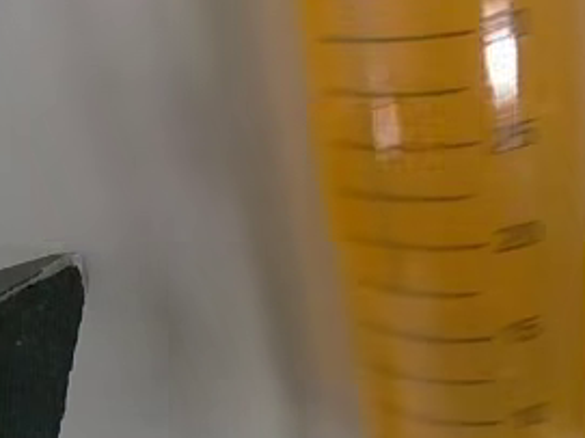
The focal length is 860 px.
Operator: i need the depth for the spot at pixel x=439, y=16
Robot: about 2.9 inches
Operator: distance camera the spot at pixel x=454, y=59
Robot: about 3.0 inches
Operator: Estimate depth: the spot at pixel x=458, y=411.
Robot: about 3.6 inches
Operator: From this vantage point, how far off is the spot at pixel x=504, y=238?
Robot: about 3.3 inches
Operator: Measure the spot at pixel x=439, y=16 to the spot at pixel x=359, y=341, straight line.
Robot: about 1.6 inches
